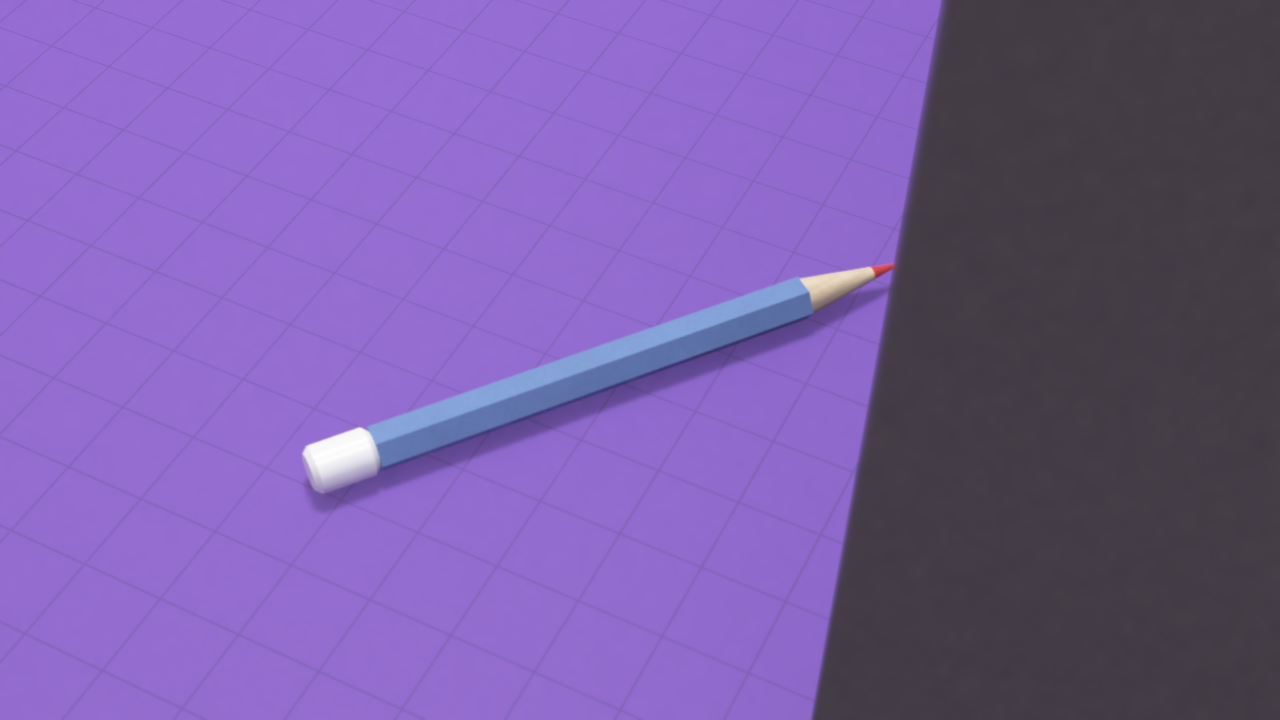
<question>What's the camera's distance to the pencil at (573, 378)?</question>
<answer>30.2 centimetres.</answer>
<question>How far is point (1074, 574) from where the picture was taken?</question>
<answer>17.4 centimetres.</answer>
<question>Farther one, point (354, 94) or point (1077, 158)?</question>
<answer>Point (354, 94).</answer>
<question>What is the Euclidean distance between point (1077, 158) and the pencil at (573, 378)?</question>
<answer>17.0 centimetres.</answer>
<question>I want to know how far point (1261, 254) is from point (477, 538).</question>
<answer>17.2 centimetres.</answer>
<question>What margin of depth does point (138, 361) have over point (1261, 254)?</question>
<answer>17.4 centimetres.</answer>
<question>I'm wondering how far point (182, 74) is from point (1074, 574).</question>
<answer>24.8 centimetres.</answer>
